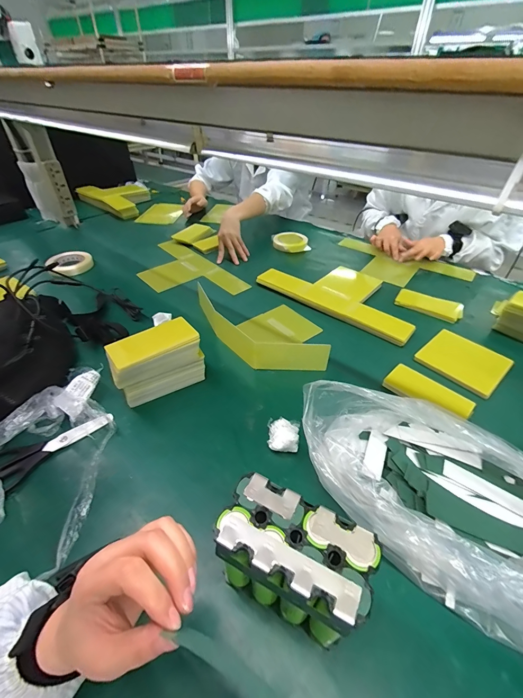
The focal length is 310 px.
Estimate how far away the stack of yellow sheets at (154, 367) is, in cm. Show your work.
Opposite edges: (111, 377), (200, 342)
True size: about 17.2 cm
Apparent size = sqrt((200 - 111)^2 + (377 - 342)^2) = 96 px
Distance = focal length * true size / apparent size = 310 * 17.2 / 96 = 55.5 cm
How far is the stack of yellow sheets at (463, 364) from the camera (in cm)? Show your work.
Opposite edges: (427, 342), (500, 382)
True size: about 17.0 cm
Apparent size = sqrt((500 - 427)^2 + (382 - 342)^2) = 83 px
Distance = focal length * true size / apparent size = 310 * 17.0 / 83 = 63.5 cm
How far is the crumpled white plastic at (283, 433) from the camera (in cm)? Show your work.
Opposite edges: (283, 417), (283, 452)
True size: about 5.6 cm
Apparent size = 452 - 417 = 35 px
Distance = focal length * true size / apparent size = 310 * 5.6 / 35 = 49.6 cm
